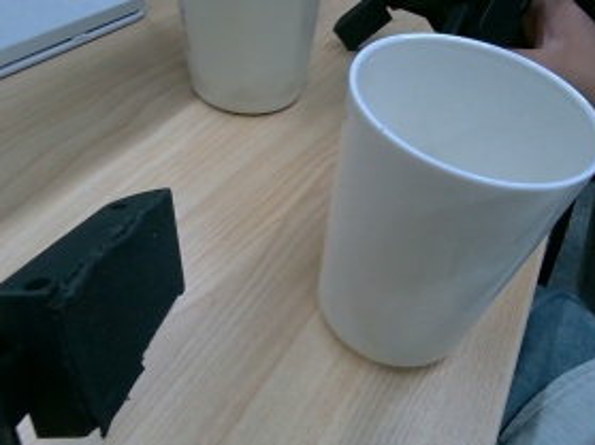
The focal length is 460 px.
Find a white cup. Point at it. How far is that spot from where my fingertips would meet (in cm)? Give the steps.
Where the fingertips would meet: at (391, 229), depth ~ 11.2 cm
White cup: at (474, 141), depth ~ 16.5 cm
Ahead = object depth - fingertip depth = 16.5 - 11.2 = 5.3 cm
Right of the fingertips ~ 3.4 cm
Down from the fingertips ~ -3.1 cm
Distance = sqrt(ahead**2 + right**2 + down**2) = sqrt(5.3**2 + 3.4**2 + (-3.1)**2) = 7.0 cm
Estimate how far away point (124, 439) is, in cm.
14.9
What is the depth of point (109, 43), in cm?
30.4
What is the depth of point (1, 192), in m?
0.207
